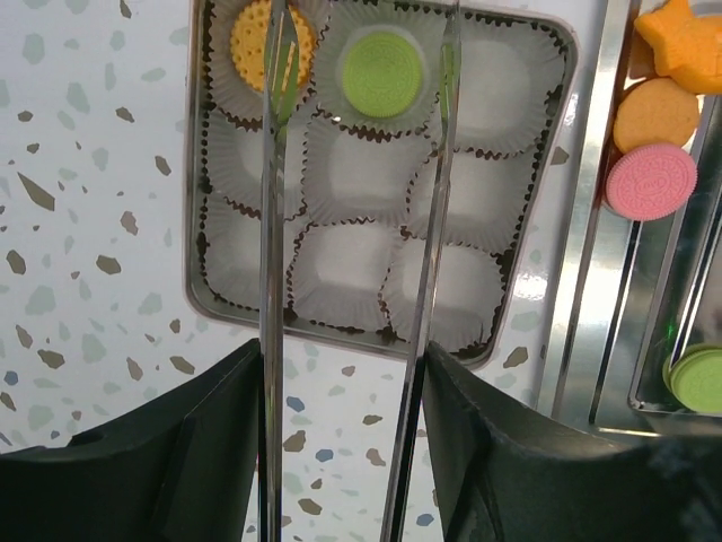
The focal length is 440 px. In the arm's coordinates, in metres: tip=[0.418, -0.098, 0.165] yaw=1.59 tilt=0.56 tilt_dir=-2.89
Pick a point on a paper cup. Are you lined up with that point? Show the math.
Paper cup: at (469, 293)
Where the gripper would land: (383, 248)
Error right in the picture: about 0.056 m
Error up in the picture: about -0.027 m
Picture right, in the arm's axes = (cos(yaw), sin(yaw)) = (cos(1.59), sin(1.59)) = (-0.019, 1.000)
Picture up, in the arm's axes = (-sin(yaw), cos(yaw)) = (-1.000, -0.019)
Move = error right * picture right + error up * picture up = 0.056 * (-0.019, 1.000) + (-0.027) * (-1.000, -0.019) = (0.026, 0.057) m
Target = tip + move = (0.418, -0.098) + (0.026, 0.057) = (0.444, -0.041) m
Distance to move = sqrt(0.026^2 + 0.057^2) = 0.063 m
Lined up (within 0.02 m)? 0.063 >= 0.02, so no
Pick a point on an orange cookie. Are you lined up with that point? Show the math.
Orange cookie: at (658, 113)
Where the gripper would land: (383, 248)
Error right in the picture: about 0.149 m
Error up in the picture: about 0.082 m
Picture right, in the arm's axes = (cos(yaw), sin(yaw)) = (cos(1.59), sin(1.59)) = (-0.019, 1.000)
Picture up, in the arm's axes = (-sin(yaw), cos(yaw)) = (-1.000, -0.019)
Move = error right * picture right + error up * picture up = 0.149 * (-0.019, 1.000) + 0.082 * (-1.000, -0.019) = (-0.085, 0.147) m
Target = tip + move = (0.418, -0.098) + (-0.085, 0.147) = (0.333, 0.049) m
Distance to move = sqrt((-0.085)^2 + 0.147^2) = 0.170 m
Lined up (within 0.02 m)? 0.170 >= 0.02, so no
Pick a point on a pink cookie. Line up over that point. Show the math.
Pink cookie: at (652, 180)
Where the gripper would land: (383, 248)
Error right in the picture: about 0.151 m
Error up in the picture: about 0.047 m
Picture right, in the arm's axes = (cos(yaw), sin(yaw)) = (cos(1.59), sin(1.59)) = (-0.019, 1.000)
Picture up, in the arm's axes = (-sin(yaw), cos(yaw)) = (-1.000, -0.019)
Move = error right * picture right + error up * picture up = 0.151 * (-0.019, 1.000) + 0.047 * (-1.000, -0.019) = (-0.050, 0.150) m
Target = tip + move = (0.418, -0.098) + (-0.050, 0.150) = (0.368, 0.052) m
Distance to move = sqrt((-0.050)^2 + 0.150^2) = 0.158 m
Lined up already (within 0.02 m)? 0.158 >= 0.02, so no
